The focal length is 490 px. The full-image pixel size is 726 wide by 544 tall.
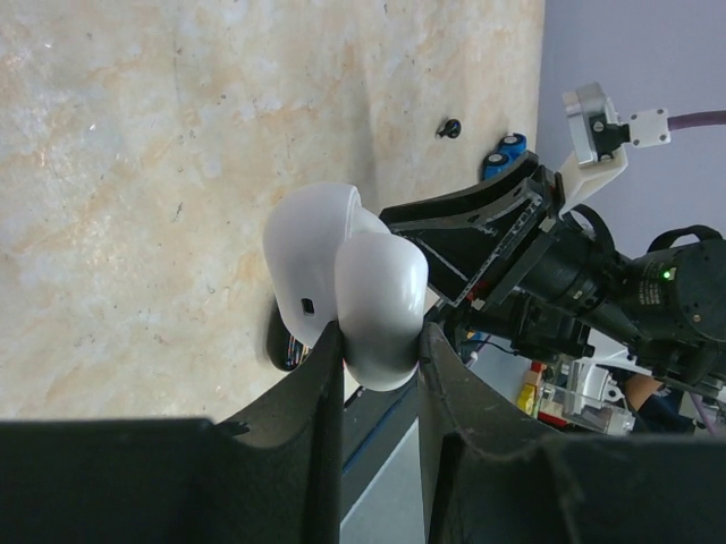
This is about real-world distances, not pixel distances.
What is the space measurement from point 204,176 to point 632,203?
0.69 m

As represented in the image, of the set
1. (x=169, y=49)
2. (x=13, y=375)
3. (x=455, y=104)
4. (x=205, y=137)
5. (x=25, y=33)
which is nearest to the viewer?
(x=25, y=33)

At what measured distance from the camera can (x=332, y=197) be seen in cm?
12.6

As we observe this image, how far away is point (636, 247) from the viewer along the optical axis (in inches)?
30.48

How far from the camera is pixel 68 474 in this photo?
1.27 inches

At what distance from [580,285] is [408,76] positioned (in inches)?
8.60

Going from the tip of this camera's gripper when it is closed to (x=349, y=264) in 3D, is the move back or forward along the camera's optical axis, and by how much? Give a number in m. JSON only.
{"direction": "back", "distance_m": 0.032}

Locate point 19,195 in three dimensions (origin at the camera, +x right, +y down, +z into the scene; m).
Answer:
(-0.136, -0.031, 0.200)

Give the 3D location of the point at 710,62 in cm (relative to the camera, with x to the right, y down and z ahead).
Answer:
(44.0, -26.5, 59.4)

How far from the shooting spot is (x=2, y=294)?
20.2cm

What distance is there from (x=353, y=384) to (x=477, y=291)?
16.6 centimetres

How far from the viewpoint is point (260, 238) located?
0.31 meters

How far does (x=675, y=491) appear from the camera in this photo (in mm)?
30

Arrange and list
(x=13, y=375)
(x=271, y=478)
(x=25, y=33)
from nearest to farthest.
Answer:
(x=271, y=478) < (x=25, y=33) < (x=13, y=375)

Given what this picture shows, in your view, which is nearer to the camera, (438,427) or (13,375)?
(438,427)

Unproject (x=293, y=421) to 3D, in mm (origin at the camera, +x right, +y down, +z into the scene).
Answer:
(-11, 24, 79)

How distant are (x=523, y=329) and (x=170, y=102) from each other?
443mm

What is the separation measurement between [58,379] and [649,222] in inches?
31.05

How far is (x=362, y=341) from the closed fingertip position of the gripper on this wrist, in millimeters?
23

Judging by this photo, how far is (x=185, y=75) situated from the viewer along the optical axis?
0.24 metres

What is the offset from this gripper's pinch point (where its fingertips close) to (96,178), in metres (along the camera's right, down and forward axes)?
(-0.125, -0.061, 0.073)

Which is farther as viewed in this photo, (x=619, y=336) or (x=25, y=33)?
(x=619, y=336)

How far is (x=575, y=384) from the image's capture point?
3.865 ft

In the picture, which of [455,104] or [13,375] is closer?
[13,375]

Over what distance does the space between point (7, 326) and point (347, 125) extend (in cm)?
23.9

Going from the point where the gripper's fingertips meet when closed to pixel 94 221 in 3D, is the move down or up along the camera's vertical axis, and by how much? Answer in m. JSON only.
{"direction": "up", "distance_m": 0.042}

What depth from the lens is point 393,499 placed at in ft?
1.85
